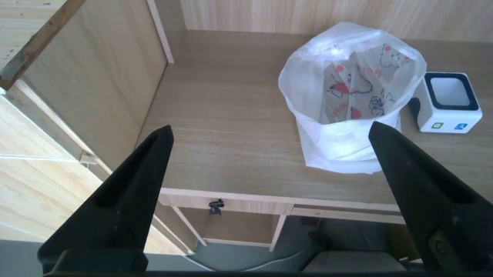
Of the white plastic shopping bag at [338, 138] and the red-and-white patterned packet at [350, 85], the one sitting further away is the red-and-white patterned packet.
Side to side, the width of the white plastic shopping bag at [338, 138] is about 24 cm.
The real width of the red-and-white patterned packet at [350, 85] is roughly 24 cm.
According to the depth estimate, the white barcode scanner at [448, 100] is 48 cm from the camera.
